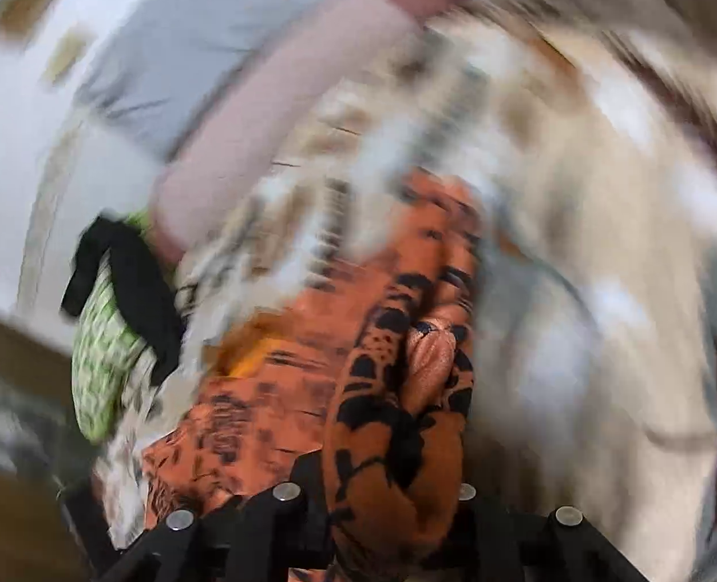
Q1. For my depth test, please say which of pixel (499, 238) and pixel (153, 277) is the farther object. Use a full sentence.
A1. Ranking pixel (499, 238) and pixel (153, 277) by depth, the farther comes out as pixel (153, 277).

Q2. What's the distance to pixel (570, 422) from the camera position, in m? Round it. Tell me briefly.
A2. Measured from the camera, pixel (570, 422) is 0.13 m away.

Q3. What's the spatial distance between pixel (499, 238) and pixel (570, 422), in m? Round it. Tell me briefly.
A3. The Euclidean distance from pixel (499, 238) to pixel (570, 422) measures 0.13 m.

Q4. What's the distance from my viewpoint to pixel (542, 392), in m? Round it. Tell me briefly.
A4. The photo places pixel (542, 392) at a depth of 0.15 m.

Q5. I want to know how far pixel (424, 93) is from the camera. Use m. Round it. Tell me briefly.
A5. From the lens, pixel (424, 93) is about 0.42 m away.

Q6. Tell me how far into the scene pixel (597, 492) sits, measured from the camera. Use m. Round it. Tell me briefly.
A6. Pixel (597, 492) lies at roughly 0.10 m from the camera.

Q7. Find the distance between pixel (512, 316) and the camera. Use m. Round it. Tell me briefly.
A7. Pixel (512, 316) lies at roughly 0.19 m from the camera.

